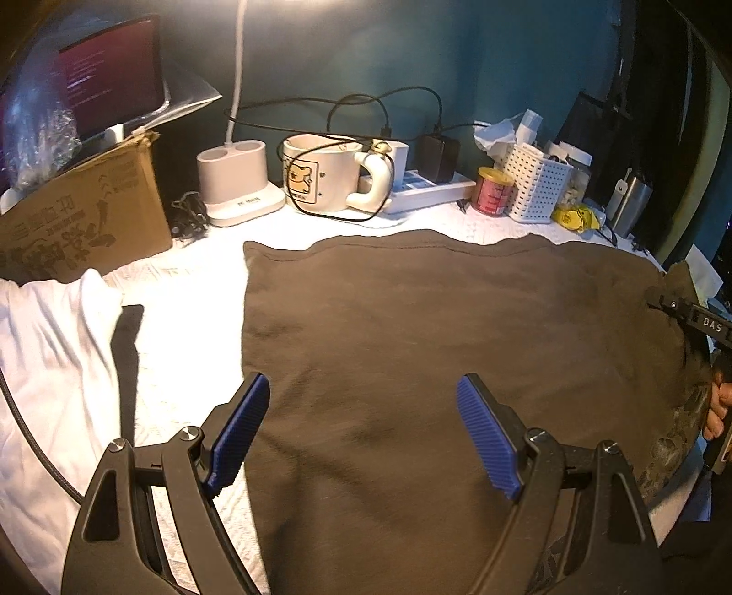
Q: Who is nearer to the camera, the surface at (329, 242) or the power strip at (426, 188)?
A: The surface at (329, 242)
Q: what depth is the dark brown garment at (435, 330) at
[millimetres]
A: 200 millimetres
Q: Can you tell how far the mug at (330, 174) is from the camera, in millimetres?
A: 294 millimetres
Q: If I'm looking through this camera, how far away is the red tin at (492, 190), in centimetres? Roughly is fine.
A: 35 centimetres
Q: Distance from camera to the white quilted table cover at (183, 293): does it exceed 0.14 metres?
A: Yes
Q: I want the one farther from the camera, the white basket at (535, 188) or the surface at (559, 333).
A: The white basket at (535, 188)
